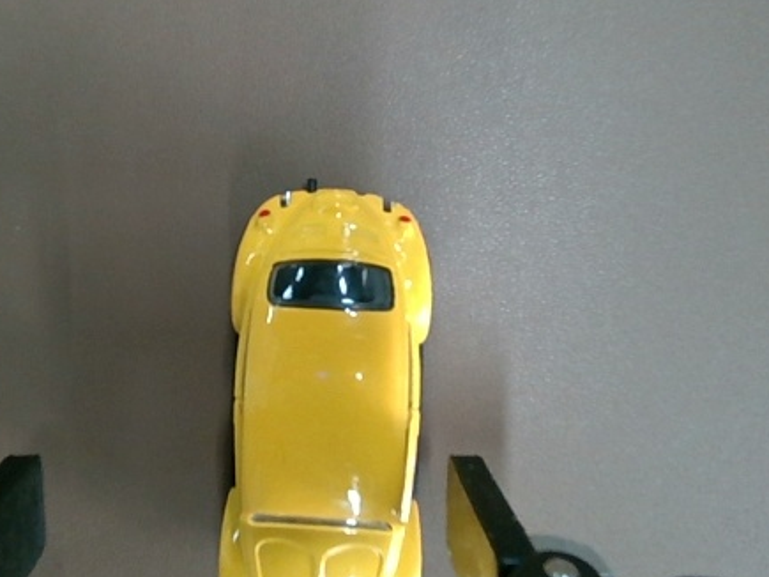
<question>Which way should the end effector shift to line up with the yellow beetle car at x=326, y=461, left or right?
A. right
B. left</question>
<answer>A</answer>
